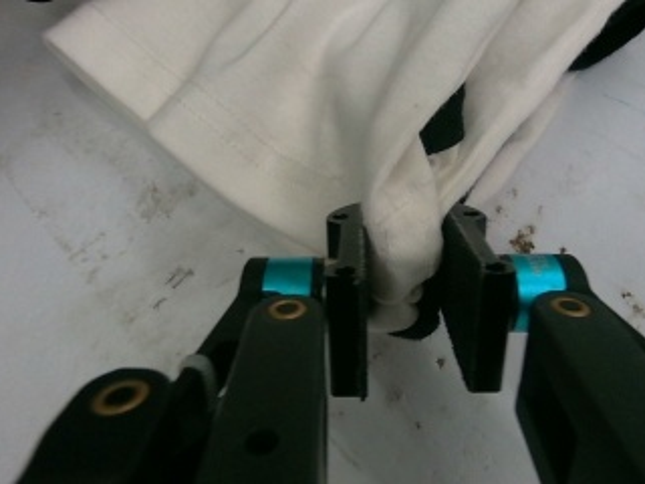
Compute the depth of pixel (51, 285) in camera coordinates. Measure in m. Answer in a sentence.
It's 0.150 m away.

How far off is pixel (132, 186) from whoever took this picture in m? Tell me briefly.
0.161 m or so.

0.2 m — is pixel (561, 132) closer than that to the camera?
Yes

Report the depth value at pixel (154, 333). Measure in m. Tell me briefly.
Roughly 0.135 m.

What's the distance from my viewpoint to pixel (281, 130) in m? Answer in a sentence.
Its depth is about 0.124 m.

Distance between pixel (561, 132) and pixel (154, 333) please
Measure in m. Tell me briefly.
Around 0.141 m, point to point.

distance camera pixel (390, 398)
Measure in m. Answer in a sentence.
It's about 0.113 m away.

